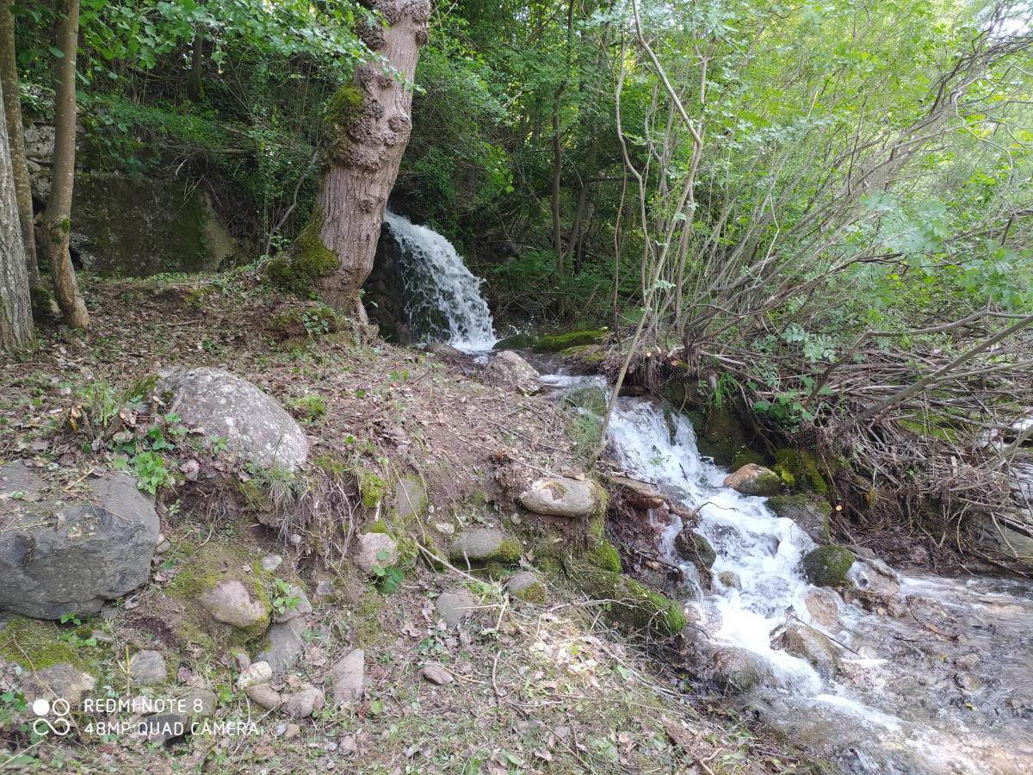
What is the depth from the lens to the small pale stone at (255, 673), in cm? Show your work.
Edge pixels: (236, 682), (272, 670)
Actual size parallel to the image plane: about 17.7 cm
Size in the image = sqrt((272 - 236)^2 + (682 - 670)^2) = 38 px
Focal length: about 580 px
Depth = focal length * actual size / size in the image = 580 * 17.7 / 38 = 270.2 cm
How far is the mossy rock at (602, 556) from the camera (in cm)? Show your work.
Edge pixels: (587, 557), (620, 557)
Actual size parallel to the image plane: about 24.8 cm
Size in the image = 620 - 587 = 33 px
Depth = focal length * actual size / size in the image = 580 * 24.8 / 33 = 435.9 cm
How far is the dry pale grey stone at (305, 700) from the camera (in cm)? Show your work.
Edge pixels: (282, 710), (324, 692)
Actual size parallel to the image plane: about 20.8 cm
Size in the image = sqrt((324 - 282)^2 + (710 - 692)^2) = 46 px
Depth = focal length * actual size / size in the image = 580 * 20.8 / 46 = 262.3 cm
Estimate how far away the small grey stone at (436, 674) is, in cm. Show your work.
Edge pixels: (422, 665), (452, 682)
Actual size parallel to the image plane: about 18.0 cm
Size in the image = sqrt((452 - 422)^2 + (682 - 665)^2) = 34 px
Depth = focal length * actual size / size in the image = 580 * 18.0 / 34 = 307.1 cm
